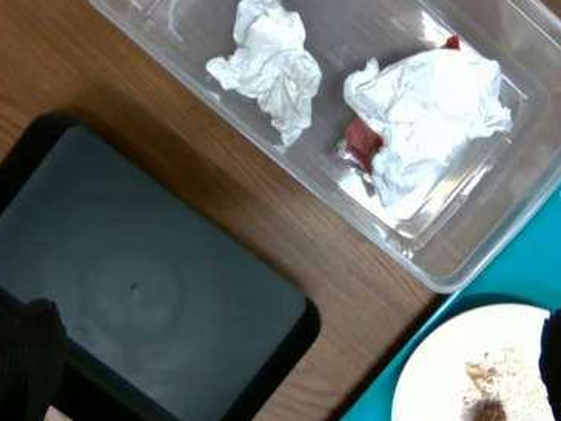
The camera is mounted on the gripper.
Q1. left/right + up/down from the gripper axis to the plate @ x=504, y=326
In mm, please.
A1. 166 mm right, then 243 mm down

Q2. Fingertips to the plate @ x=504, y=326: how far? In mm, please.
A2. 380 mm

